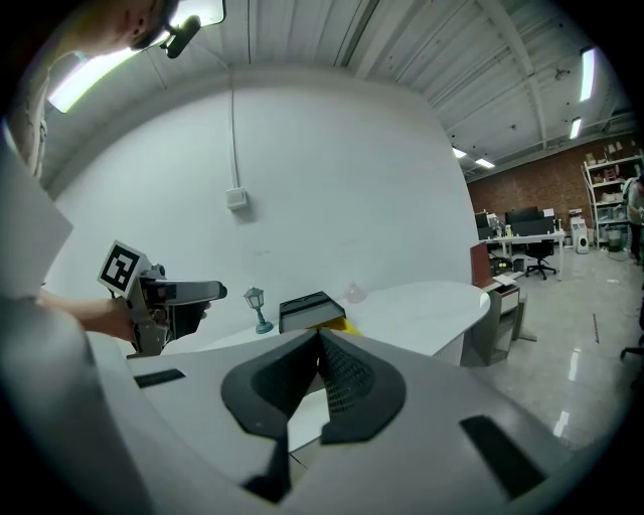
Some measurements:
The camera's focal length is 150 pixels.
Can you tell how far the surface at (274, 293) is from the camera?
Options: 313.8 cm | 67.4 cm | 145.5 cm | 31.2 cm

67.4 cm

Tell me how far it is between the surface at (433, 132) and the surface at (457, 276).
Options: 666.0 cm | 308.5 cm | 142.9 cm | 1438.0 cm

142.9 cm

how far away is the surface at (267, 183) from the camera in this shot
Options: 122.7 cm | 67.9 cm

67.9 cm

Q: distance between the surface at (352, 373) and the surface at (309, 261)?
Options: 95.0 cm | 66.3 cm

66.3 cm

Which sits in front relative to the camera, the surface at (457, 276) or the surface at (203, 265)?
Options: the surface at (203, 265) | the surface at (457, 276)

the surface at (203, 265)

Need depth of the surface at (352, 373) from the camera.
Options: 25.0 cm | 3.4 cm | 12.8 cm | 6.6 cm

6.6 cm

